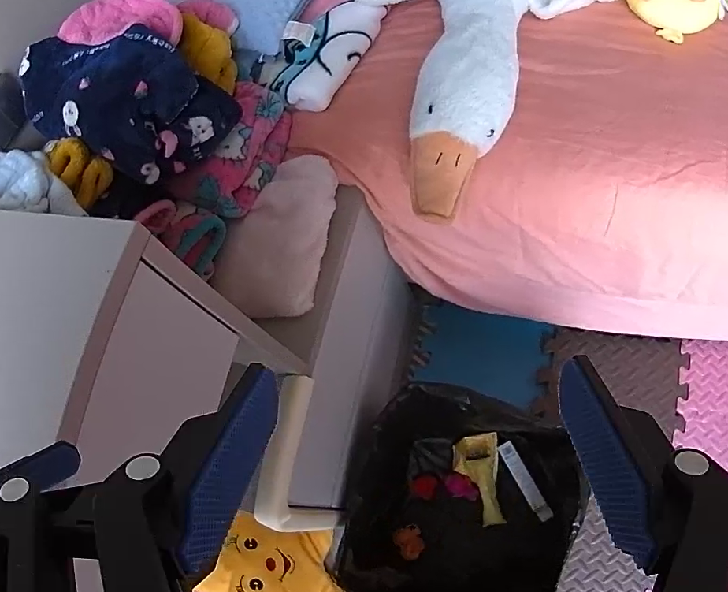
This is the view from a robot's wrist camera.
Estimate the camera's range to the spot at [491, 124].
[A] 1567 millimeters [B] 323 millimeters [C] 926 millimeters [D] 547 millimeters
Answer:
D
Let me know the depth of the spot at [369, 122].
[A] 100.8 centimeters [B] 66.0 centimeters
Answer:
B
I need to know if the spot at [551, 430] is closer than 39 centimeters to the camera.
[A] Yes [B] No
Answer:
B
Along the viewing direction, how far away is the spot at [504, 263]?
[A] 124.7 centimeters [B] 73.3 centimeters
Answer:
B
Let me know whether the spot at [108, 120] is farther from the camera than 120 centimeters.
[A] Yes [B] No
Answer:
B
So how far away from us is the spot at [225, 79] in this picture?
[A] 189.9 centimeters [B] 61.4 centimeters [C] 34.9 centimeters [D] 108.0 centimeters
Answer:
B
